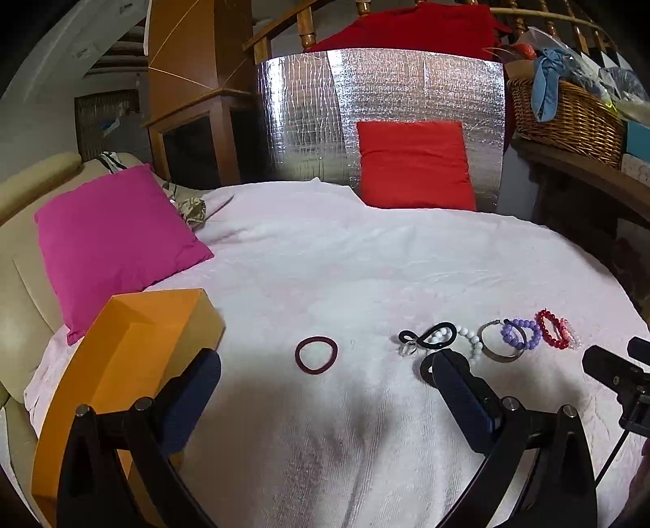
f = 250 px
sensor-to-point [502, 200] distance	848 millimeters
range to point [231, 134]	761 millimeters
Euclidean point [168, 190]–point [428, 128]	923 millimeters
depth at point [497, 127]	656 millimeters
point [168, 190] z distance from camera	645 millimeters
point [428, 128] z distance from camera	735 millimeters
